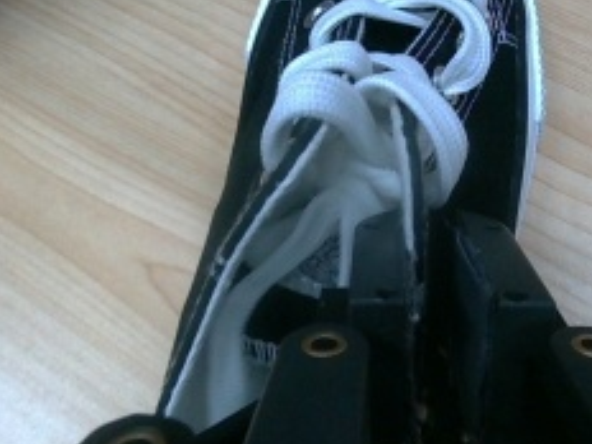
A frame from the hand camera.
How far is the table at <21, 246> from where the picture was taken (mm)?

184 mm

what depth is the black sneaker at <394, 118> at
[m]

0.095 m

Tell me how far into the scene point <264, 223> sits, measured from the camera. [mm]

96 mm

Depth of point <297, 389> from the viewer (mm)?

64 mm

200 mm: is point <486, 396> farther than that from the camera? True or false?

False

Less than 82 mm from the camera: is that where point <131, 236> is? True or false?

False

